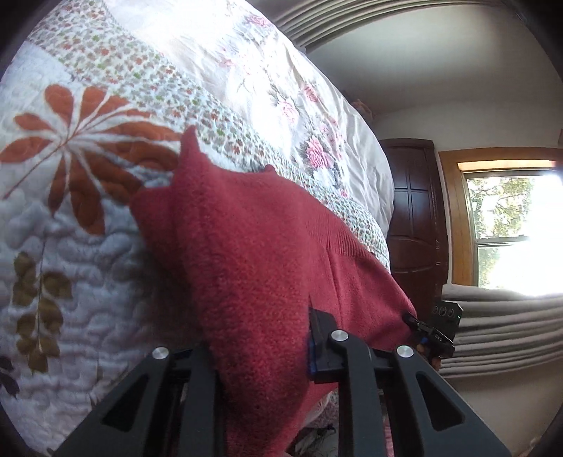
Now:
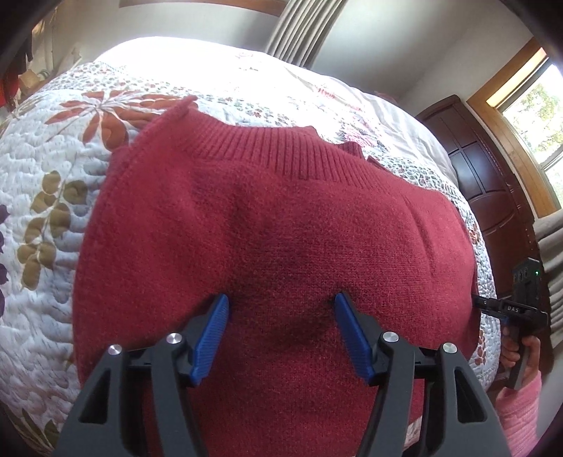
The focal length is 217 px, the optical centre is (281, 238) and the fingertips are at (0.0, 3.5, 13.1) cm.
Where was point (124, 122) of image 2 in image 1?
[96, 183]
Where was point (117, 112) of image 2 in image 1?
[88, 161]
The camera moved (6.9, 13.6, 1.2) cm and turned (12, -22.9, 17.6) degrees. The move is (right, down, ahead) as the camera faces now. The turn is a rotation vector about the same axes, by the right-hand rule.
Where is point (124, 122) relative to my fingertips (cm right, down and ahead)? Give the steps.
In image 1: (96, 183)
Lens distortion: too large to triangulate
Depth ≈ 14.3 cm
Right of the camera ≈ -15.0 cm
Down from the camera ≈ -11.1 cm
From the fingertips = (right, down, depth) - fingertips = (-15.0, -11.1, 14.3) - (0.0, 3.5, 13.1) = (-15.0, -14.6, 1.2) cm
Is that point where the fingertips would close? no
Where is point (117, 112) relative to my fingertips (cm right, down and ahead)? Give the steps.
In image 1: (88, 161)
Lens distortion: too large to triangulate
Depth ≈ 14.1 cm
Right of the camera ≈ -16.4 cm
Down from the camera ≈ -12.7 cm
From the fingertips = (right, down, depth) - fingertips = (-16.4, -12.7, 14.1) - (0.0, 3.5, 13.1) = (-16.4, -16.2, 1.0) cm
Is that point where the fingertips would close? no
